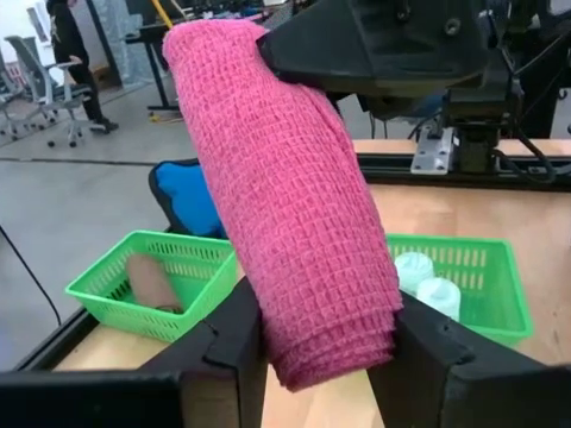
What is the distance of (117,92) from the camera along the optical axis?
17.364 ft

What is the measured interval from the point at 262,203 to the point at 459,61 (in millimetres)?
91

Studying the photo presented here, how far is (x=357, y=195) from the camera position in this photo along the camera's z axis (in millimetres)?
95

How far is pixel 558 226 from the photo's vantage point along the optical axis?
44.7cm

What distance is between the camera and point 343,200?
3.60 inches

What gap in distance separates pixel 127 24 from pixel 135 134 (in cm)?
181.7

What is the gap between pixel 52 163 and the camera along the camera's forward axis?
11.923 ft

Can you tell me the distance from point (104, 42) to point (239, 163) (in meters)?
5.783

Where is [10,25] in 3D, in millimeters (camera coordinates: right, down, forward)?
(-3338, -2284, 4565)

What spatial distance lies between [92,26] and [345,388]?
5.878m

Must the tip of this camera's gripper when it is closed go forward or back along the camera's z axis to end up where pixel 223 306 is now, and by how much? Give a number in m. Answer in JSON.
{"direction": "back", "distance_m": 0.028}

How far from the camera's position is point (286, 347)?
0.083m

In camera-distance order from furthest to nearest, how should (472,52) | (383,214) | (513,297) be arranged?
(383,214), (513,297), (472,52)

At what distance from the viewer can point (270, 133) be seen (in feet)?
0.314

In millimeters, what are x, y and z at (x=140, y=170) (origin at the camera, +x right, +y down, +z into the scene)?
(-1191, -356, 3142)

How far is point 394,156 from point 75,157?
12.630 feet

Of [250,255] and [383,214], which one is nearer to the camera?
[250,255]

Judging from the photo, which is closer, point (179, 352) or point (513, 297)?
point (179, 352)

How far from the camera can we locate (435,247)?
1.211 ft

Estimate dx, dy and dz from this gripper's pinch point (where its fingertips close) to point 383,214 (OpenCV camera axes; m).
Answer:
(0.124, -0.019, 0.412)

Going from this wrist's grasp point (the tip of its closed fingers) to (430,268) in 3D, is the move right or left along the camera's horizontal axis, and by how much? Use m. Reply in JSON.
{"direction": "right", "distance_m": 0.113}

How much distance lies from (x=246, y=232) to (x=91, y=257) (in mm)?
2302

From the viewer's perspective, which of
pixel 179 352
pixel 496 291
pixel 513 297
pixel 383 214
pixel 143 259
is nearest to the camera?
pixel 179 352

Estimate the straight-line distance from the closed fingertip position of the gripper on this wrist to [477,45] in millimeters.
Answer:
99

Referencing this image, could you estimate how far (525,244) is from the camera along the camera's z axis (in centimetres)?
42.6

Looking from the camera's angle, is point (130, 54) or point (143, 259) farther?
point (130, 54)

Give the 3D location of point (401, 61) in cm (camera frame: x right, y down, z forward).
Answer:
(3.9, -5.1, 13.0)
